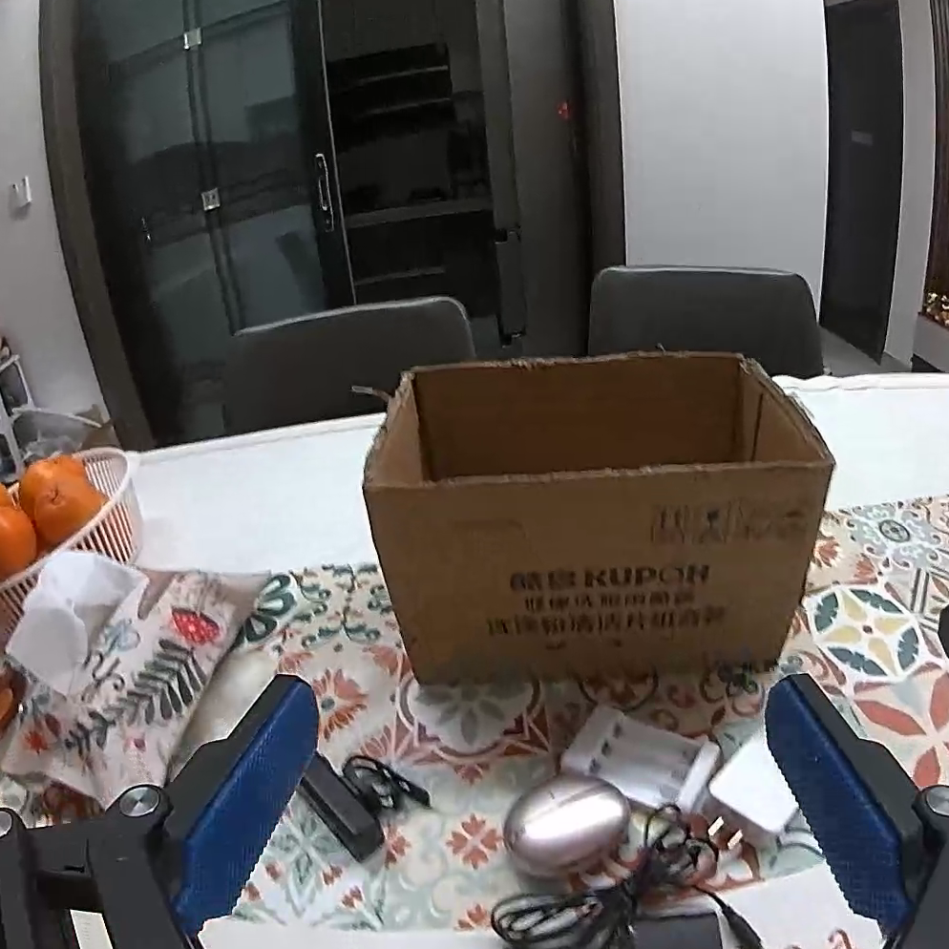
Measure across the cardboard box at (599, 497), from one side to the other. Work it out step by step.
Real size ≈ 20.0 cm
Edge pixels: (592, 359), (609, 672)
Size in the image = √((609 − 592)² + (672 − 359)²) = 313 px
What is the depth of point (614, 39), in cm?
104.2
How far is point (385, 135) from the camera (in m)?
2.15
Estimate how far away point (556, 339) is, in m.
1.73
